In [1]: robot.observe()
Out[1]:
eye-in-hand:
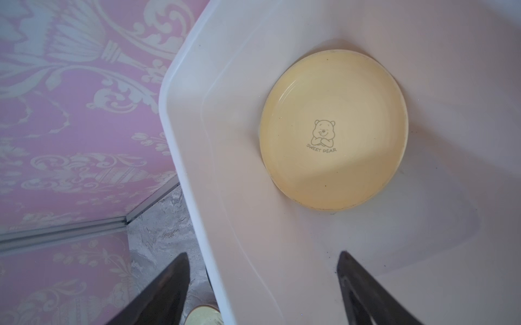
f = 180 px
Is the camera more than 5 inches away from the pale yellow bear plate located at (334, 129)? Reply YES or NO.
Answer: YES.
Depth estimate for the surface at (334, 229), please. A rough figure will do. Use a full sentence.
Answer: In this image, the depth of the surface at (334, 229) is roughly 10 inches.
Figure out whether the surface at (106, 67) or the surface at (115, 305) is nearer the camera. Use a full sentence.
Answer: Between the surface at (115, 305) and the surface at (106, 67), the one that comes first in depth is the surface at (106, 67).
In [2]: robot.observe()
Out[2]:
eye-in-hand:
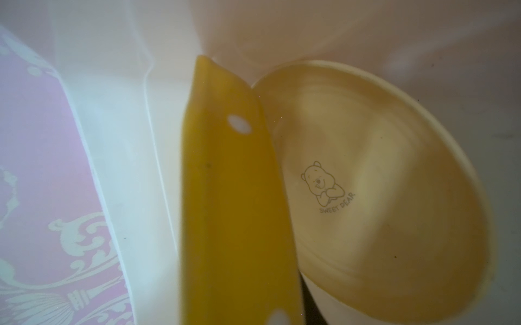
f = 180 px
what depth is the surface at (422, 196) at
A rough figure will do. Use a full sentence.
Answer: From where the picture was taken, the surface at (422, 196) is about 4 inches away.
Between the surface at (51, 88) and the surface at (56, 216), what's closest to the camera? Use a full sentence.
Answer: Between the surface at (51, 88) and the surface at (56, 216), the lens is nearest to the surface at (51, 88).
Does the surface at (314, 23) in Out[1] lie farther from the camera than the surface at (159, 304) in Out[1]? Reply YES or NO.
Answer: YES.
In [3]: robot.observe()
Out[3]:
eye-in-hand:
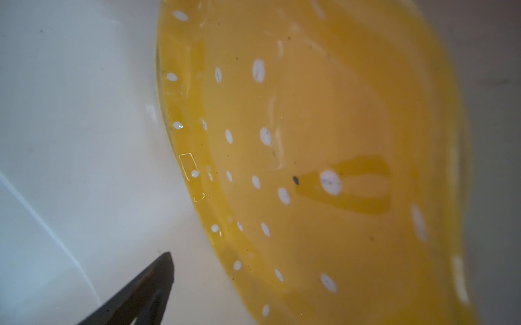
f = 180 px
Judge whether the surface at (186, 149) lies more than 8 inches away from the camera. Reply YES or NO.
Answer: NO.
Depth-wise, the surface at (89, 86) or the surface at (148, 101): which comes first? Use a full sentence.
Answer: In the depth comparison of the surface at (89, 86) and the surface at (148, 101), the closer one is the surface at (89, 86).
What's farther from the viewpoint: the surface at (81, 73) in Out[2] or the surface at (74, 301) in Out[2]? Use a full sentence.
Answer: Of the surface at (81, 73) in Out[2] and the surface at (74, 301) in Out[2], the one farther from the camera is the surface at (74, 301) in Out[2].
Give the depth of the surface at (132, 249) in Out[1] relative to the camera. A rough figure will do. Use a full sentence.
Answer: The distance between the lens and the surface at (132, 249) in Out[1] is 23 inches.
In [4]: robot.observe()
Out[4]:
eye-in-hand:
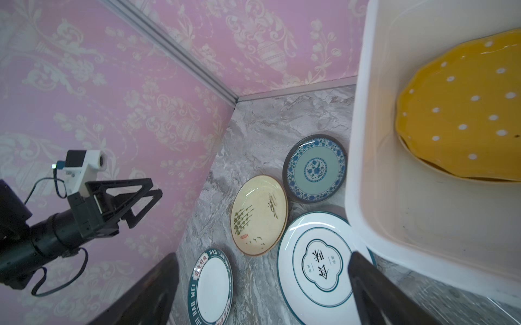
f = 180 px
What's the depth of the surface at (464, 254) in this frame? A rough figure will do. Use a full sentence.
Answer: From where the picture was taken, the surface at (464, 254) is about 9 inches away.
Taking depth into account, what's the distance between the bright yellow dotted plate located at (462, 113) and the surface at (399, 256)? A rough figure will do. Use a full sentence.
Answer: From the bright yellow dotted plate located at (462, 113) to the surface at (399, 256) it is 10 inches.
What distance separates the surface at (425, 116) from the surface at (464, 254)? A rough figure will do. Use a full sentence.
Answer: A straight line from the surface at (425, 116) to the surface at (464, 254) would be 7 inches long.
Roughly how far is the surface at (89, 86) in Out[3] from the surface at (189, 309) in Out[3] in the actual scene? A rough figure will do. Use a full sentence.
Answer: The distance separating the surface at (89, 86) in Out[3] and the surface at (189, 309) in Out[3] is roughly 6 inches.
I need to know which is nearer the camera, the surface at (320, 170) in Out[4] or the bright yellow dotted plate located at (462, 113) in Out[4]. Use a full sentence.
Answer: From the camera's viewpoint, the closer of the surface at (320, 170) in Out[4] and the bright yellow dotted plate located at (462, 113) in Out[4] is the bright yellow dotted plate located at (462, 113) in Out[4].
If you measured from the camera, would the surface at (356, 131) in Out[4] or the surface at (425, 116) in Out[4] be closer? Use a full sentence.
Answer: Of the surface at (356, 131) in Out[4] and the surface at (425, 116) in Out[4], the lower depth value goes to the surface at (356, 131) in Out[4].
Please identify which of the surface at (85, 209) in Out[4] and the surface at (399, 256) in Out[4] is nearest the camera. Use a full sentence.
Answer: Between the surface at (85, 209) in Out[4] and the surface at (399, 256) in Out[4], the one closer to the camera is the surface at (399, 256) in Out[4].
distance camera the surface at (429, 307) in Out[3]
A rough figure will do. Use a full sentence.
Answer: The surface at (429, 307) in Out[3] is at a depth of 3 inches.
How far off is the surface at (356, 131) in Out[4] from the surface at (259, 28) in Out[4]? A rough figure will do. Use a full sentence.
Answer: The distance separating the surface at (259, 28) in Out[4] and the surface at (356, 131) in Out[4] is roughly 15 inches.
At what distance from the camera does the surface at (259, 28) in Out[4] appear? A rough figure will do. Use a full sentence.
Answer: The z-distance from the camera to the surface at (259, 28) in Out[4] is 17 inches.
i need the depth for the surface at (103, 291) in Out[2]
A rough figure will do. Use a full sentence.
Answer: The distance from the camera to the surface at (103, 291) in Out[2] is 8 inches.
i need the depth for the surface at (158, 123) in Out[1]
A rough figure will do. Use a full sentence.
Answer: Relative to the camera, the surface at (158, 123) in Out[1] sits at a depth of 12 inches.
